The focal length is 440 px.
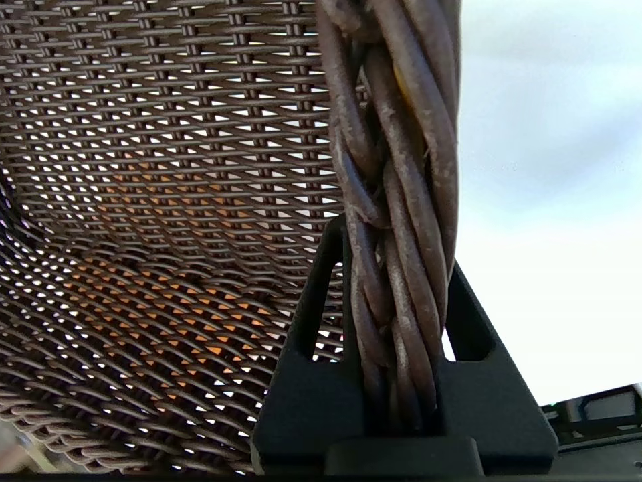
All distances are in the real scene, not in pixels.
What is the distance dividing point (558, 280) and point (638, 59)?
175 millimetres

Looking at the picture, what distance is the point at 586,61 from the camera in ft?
1.00

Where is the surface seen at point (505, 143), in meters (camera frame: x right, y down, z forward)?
(0.144, -0.076, 0.340)

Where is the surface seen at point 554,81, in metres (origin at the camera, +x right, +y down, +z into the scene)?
(0.170, -0.116, 0.315)

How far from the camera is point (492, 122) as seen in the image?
0.34m

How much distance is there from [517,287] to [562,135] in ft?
0.43

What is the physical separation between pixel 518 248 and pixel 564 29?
0.550 feet

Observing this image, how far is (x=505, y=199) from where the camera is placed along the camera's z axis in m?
0.35

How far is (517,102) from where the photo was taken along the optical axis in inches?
12.92

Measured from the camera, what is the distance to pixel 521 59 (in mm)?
315

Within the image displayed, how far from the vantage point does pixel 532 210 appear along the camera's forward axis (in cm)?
35.3

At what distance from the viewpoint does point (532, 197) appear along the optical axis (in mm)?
349

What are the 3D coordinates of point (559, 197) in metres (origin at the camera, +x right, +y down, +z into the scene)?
(0.189, -0.035, 0.343)

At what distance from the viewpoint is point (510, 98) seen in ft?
1.08

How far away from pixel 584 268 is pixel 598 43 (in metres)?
0.17

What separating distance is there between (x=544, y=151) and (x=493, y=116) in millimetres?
47

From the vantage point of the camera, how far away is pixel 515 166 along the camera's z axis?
13.54 inches
